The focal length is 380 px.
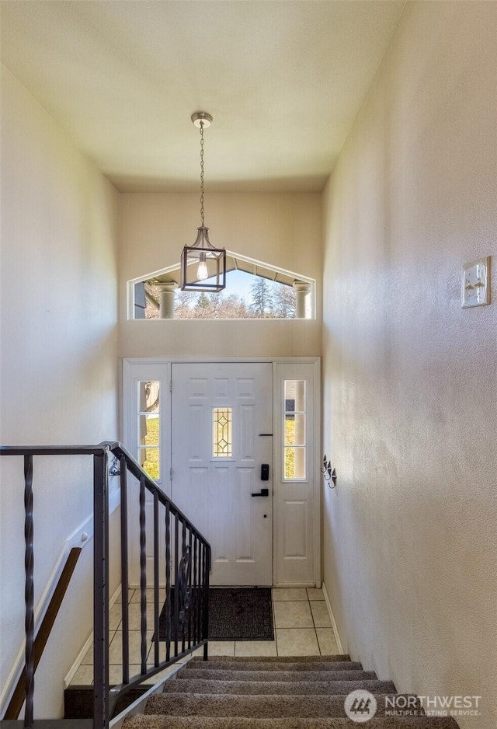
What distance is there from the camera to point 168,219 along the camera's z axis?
3.64 m

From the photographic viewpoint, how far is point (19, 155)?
206cm

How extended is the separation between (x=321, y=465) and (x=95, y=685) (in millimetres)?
2757

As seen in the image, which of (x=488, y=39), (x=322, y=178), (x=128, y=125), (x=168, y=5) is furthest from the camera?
(x=322, y=178)

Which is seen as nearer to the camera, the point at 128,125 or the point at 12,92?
the point at 12,92

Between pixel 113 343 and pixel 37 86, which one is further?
pixel 113 343

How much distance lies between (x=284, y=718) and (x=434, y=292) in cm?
149

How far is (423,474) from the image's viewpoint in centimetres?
140

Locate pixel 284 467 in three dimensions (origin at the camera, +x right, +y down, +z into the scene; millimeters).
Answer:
(352, 1003, 3689)

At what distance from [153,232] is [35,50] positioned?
1.79 m

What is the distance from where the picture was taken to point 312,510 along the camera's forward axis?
366 cm

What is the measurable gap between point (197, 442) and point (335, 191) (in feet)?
8.32

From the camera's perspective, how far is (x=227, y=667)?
2.17m

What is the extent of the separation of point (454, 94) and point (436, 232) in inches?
16.4

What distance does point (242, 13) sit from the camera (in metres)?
1.67

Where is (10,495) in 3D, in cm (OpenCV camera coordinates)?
(-120, 66, 191)

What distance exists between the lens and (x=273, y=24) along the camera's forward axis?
172 cm

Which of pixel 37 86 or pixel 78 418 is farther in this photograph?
pixel 78 418

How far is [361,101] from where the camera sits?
2252 millimetres

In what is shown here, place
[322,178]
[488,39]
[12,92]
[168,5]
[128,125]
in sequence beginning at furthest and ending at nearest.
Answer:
[322,178], [128,125], [12,92], [168,5], [488,39]

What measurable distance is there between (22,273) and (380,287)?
194 centimetres

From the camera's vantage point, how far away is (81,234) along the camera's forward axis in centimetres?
282

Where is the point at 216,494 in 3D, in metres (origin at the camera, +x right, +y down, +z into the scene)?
(-0.31, 1.27, 3.68)
